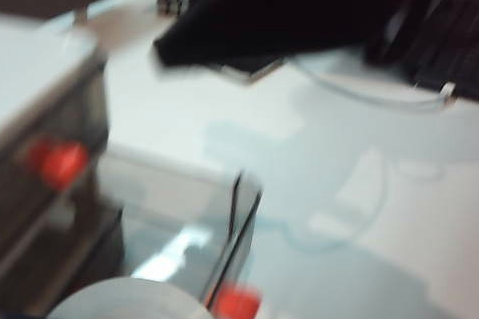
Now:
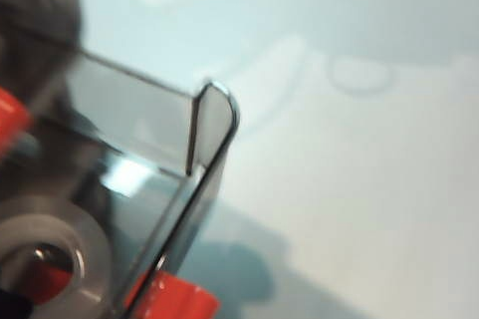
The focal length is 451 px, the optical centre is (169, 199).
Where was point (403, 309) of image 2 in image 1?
[325, 304]
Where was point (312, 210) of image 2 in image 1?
[258, 248]
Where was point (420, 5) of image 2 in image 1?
[330, 117]
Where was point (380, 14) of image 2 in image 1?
[301, 125]
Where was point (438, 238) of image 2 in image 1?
[347, 259]
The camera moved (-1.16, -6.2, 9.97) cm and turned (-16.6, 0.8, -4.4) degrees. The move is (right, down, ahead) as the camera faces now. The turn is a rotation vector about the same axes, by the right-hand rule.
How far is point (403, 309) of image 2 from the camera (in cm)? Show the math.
Same point in image 1: (325, 304)
Lens distortion: small
With the camera's turn undone = (325, 304) rotated by (16.6, -0.8, 4.4) degrees = (310, 182)
Parallax in y = 182 − 309 = -127 px
Pixels from centre = 182 − 199 = -17 px
Depth = (focal length × move down − pixels from centre × move ahead) ÷ parallax = (451 × (-6.2) − (-17) × 9.97) ÷ (-127) = (-2796.2 − (-169.49)) ÷ (-127) = -2626.71 ÷ (-127) = 20.7 cm
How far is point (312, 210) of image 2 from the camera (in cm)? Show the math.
Same point in image 1: (258, 248)
Lens distortion: small
With the camera's turn undone = (258, 248) rotated by (16.6, -0.8, 4.4) degrees = (253, 123)
Parallax in y = 123 − 210 = -87 px
Pixels from centre = 123 − 199 = -76 px
Depth = (focal length × move down − pixels from centre × move ahead) ÷ parallax = (451 × (-6.2) − (-76) × 9.97) ÷ (-87) = (-2796.2 − (-757.72)) ÷ (-87) = -2038.48 ÷ (-87) = 23.4 cm
